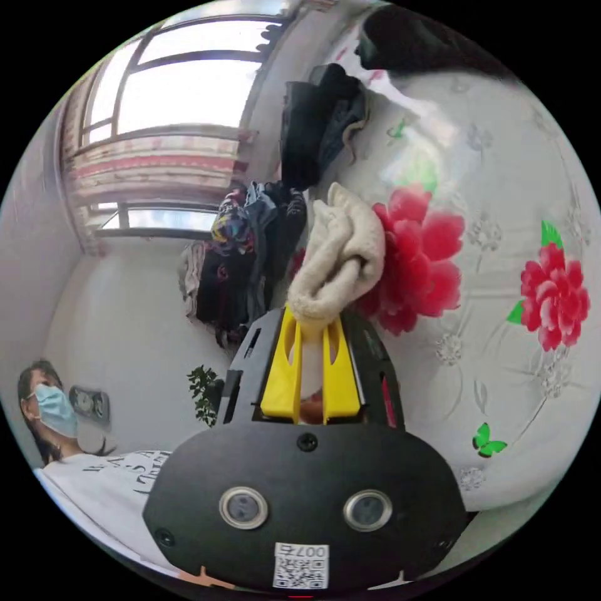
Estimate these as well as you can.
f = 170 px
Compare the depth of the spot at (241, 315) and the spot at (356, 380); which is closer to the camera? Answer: spot at (356, 380)
